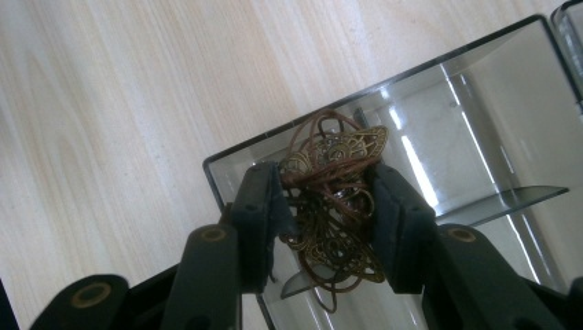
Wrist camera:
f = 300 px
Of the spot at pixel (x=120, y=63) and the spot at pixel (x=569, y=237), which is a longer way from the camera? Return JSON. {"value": "spot at pixel (x=120, y=63)"}
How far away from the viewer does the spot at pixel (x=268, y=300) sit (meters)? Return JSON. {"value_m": 0.150}
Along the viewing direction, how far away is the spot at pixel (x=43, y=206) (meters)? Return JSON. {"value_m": 0.164}
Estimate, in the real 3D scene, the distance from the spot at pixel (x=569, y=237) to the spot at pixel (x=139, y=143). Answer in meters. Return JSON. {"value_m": 0.211}
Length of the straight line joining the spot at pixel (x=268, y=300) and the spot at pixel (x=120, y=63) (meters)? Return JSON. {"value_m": 0.145}
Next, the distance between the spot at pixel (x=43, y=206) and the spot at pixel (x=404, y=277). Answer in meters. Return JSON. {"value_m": 0.188}
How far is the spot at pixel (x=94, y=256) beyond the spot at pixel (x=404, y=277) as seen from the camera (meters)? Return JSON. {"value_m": 0.087}
